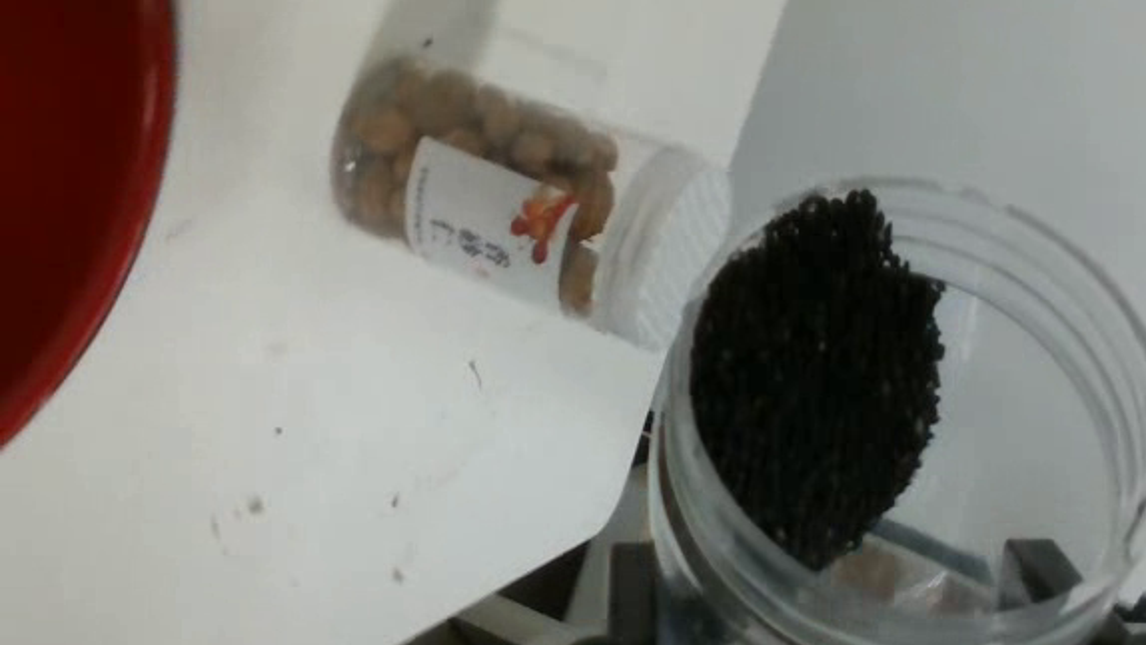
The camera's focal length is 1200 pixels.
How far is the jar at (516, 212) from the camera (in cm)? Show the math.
Physical size ≈ 5.9 cm
Endpoints: (488, 279), (561, 110)
Size in pixels = √((561 - 488)² + (279 - 110)²) = 184 px
Depth = focal length × physical size / size in pixels = 1200 × 5.9 / 184 = 38.5 cm
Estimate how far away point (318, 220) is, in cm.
40.6
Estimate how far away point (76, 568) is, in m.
0.367
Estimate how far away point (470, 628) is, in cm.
123.6
